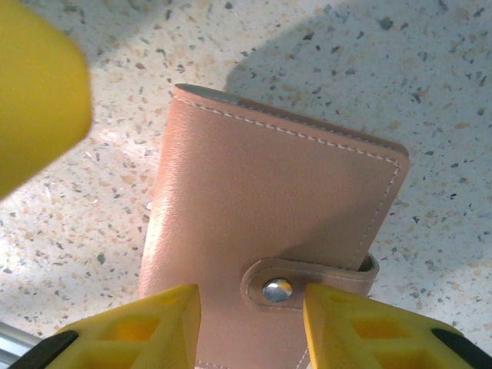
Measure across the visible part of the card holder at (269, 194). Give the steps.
True span ≈ 7.7 cm
Edge pixels: (152, 212), (374, 277)
Apparent span = sqrt((374 - 152)^2 + (277 - 212)^2) = 231 px
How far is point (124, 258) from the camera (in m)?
0.128
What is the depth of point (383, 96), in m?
0.096
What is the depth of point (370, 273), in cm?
10.0
